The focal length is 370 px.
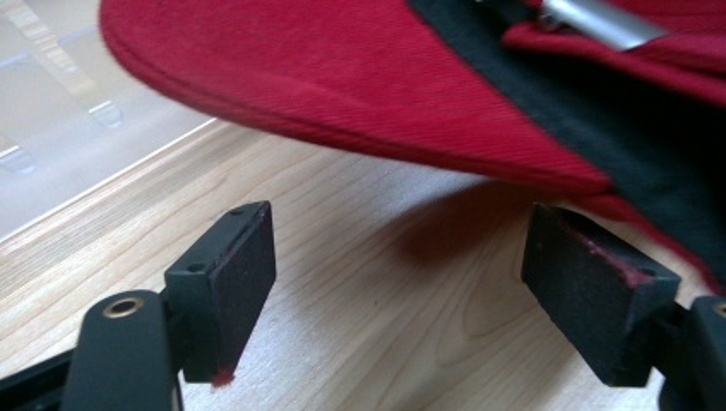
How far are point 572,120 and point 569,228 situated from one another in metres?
0.06

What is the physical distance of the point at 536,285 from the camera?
0.320ft

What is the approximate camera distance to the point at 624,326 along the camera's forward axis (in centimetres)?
7.0

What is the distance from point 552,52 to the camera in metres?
0.14

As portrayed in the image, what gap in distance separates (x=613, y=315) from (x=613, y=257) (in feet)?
0.04

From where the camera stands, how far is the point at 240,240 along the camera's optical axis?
0.270 feet

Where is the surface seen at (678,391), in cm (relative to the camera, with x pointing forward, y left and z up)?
(6.4, -5.5, -3.2)

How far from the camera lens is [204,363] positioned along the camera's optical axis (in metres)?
0.07

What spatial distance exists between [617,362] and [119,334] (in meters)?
0.09

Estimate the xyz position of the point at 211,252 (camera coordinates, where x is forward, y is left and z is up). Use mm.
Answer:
(75, 31, -9)

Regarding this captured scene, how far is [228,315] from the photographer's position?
76 mm

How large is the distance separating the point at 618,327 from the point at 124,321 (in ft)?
0.29

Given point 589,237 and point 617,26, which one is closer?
point 589,237

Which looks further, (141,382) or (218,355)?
(218,355)

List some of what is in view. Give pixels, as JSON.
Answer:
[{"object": "rack", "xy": [76, 112]}]

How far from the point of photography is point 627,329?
70 millimetres

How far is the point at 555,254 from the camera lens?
0.09 metres

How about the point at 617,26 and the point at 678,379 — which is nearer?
the point at 678,379
